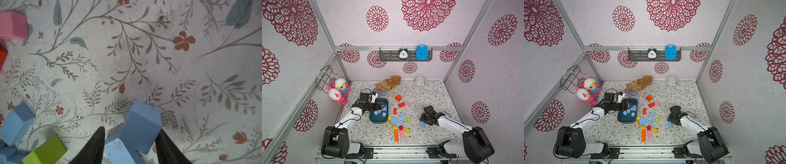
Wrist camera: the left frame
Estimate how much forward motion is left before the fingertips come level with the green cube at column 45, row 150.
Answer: 7mm
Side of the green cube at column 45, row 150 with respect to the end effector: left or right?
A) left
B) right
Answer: A) left
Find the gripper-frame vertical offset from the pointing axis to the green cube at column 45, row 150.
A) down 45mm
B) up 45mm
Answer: A) down 45mm
